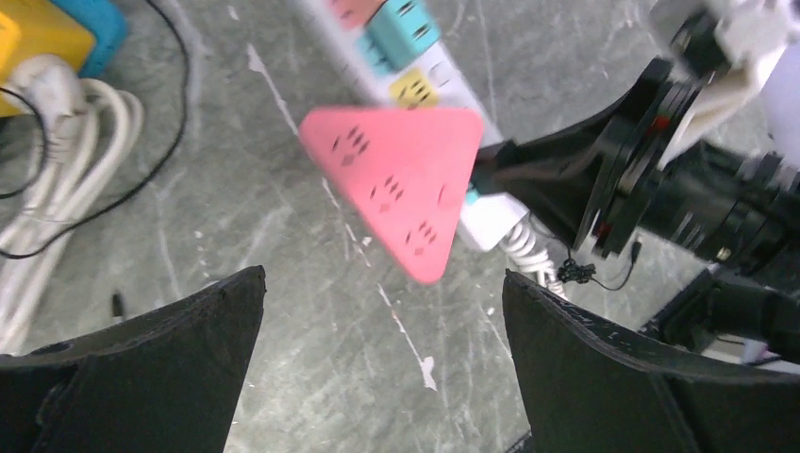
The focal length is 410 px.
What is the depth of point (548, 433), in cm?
10.2
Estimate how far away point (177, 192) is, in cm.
29.0
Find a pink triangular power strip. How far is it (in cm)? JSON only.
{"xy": [392, 155], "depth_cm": 29.0}
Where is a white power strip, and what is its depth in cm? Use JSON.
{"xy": [428, 84], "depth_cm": 32.8}
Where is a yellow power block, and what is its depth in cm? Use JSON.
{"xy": [40, 32], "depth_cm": 21.4}
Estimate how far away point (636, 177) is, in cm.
19.3
